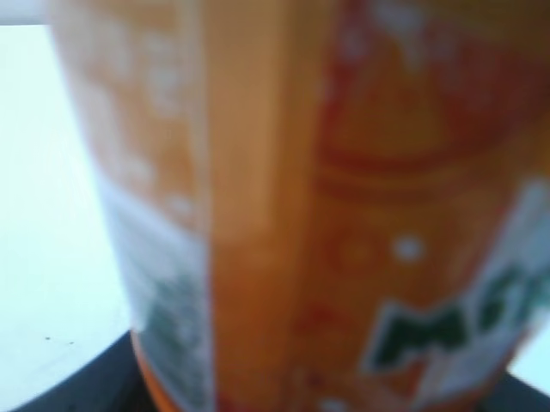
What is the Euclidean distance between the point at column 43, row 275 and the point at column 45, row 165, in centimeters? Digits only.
10.0

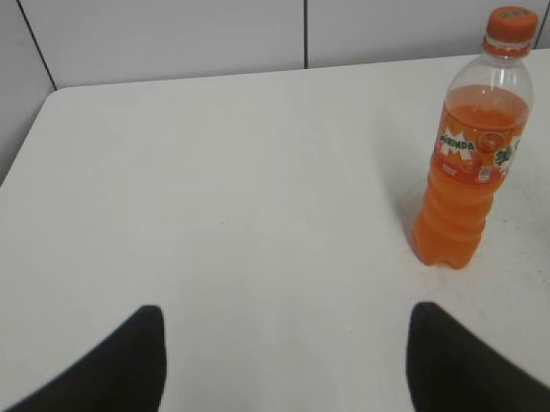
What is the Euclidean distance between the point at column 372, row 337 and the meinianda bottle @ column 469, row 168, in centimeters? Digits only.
16.0

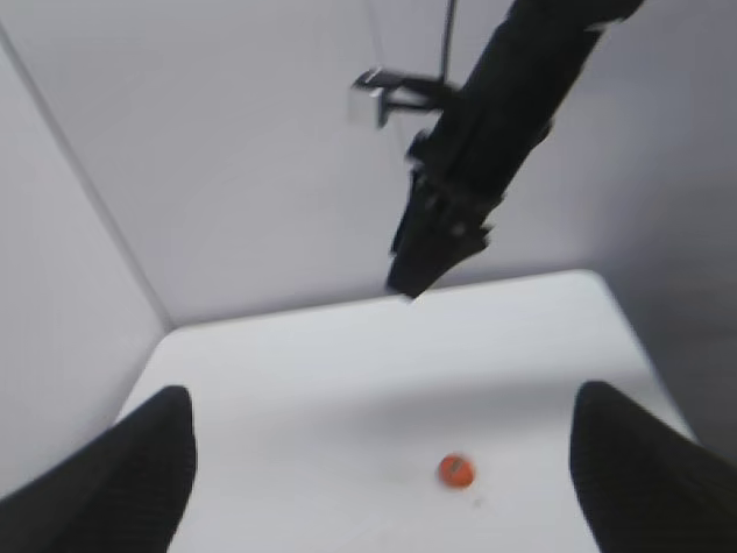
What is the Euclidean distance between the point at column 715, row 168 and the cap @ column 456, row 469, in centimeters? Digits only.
42.0

